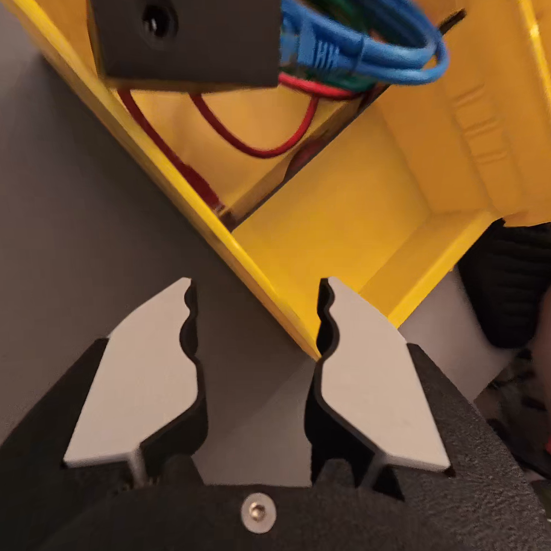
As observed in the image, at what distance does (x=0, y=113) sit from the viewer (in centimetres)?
17.0

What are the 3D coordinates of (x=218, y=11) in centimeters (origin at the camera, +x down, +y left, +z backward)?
(-7.3, 1.7, -9.1)

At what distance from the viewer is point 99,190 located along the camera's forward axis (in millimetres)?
192

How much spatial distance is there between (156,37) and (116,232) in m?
0.136

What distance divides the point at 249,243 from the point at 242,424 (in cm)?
15.1

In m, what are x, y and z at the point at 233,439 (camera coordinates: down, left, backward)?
(0.141, 0.036, -0.244)

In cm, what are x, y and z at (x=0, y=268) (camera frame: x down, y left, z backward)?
(-0.3, 16.4, -17.3)

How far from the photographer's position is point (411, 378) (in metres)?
0.079

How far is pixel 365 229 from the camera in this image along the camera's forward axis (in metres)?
0.279

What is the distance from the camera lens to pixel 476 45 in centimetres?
20.4

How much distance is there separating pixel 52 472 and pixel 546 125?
292 mm

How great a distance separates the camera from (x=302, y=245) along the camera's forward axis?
0.255 metres

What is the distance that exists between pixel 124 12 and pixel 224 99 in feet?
0.489

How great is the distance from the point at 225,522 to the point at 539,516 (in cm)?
5.5

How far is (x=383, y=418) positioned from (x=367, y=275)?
8.90 inches

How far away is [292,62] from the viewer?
0.378 feet

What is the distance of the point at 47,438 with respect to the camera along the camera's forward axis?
5.8 centimetres

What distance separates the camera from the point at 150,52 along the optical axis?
0.286ft
